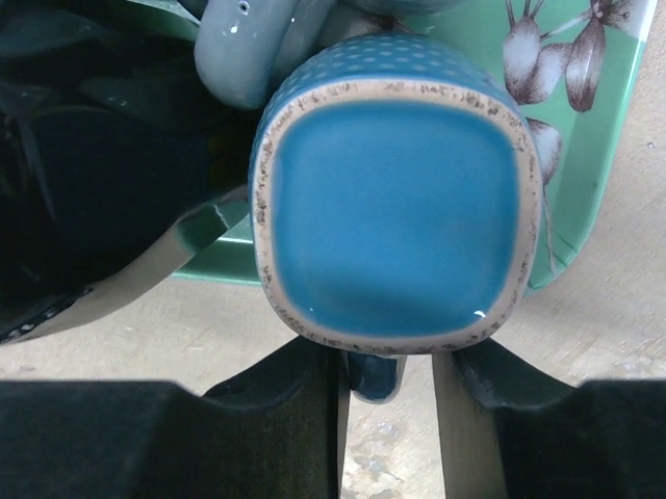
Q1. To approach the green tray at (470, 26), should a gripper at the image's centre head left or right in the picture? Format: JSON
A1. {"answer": "right"}

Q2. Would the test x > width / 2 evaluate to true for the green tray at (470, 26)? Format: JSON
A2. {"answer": "yes"}

